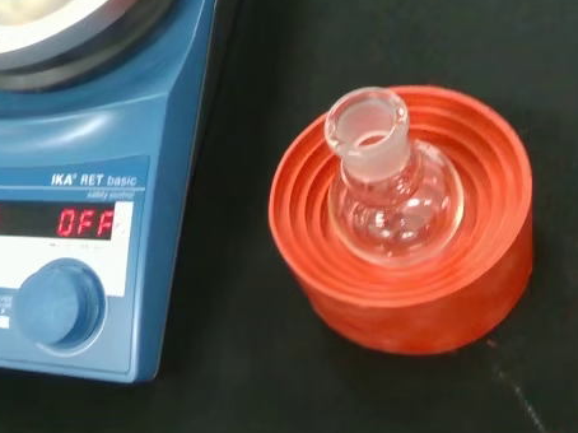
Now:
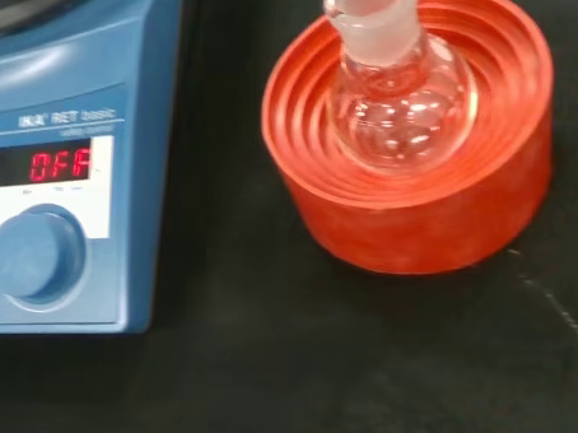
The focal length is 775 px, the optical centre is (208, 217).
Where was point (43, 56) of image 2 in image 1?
[76, 121]
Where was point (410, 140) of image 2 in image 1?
[401, 237]
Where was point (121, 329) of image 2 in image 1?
[131, 380]
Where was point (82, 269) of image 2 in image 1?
[99, 321]
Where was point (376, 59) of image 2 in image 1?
[369, 177]
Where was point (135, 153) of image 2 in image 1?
[153, 221]
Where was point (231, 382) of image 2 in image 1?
out of view
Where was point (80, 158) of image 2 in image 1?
[103, 220]
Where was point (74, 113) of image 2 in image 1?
[100, 177]
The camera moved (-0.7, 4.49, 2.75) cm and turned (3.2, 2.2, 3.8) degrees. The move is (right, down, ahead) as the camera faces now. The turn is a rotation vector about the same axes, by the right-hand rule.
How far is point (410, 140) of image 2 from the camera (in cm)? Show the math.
In image 1: (401, 237)
Lens distortion: small
Corrected for the turn = (401, 237) rotated by (-3.2, -2.2, -3.8) degrees = (372, 268)
Disparity in y = 268 − 140 = 128 px
Pixels from centre = 268 − 217 = 51 px
Depth = (focal length × move down − pixels from centre × move ahead) ÷ disparity = (775 × 4.49 − 51 × 2.75) ÷ 128 = (3479.75 − 140.25) ÷ 128 = 3339.5 ÷ 128 = 26.1 cm
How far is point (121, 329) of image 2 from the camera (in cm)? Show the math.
In image 1: (131, 380)
Lens distortion: small
Corrected for the turn = (131, 380) rotated by (-3.2, -2.2, -3.8) degrees = (112, 432)
Disparity in y = 432 − 329 = 103 px
Pixels from centre = 432 − 217 = 215 px
Depth = (focal length × move down − pixels from centre × move ahead) ÷ disparity = (775 × 4.49 − 215 × 2.75) ÷ 103 = (3479.75 − 591.25) ÷ 103 = 2888.5 ÷ 103 = 28.0 cm
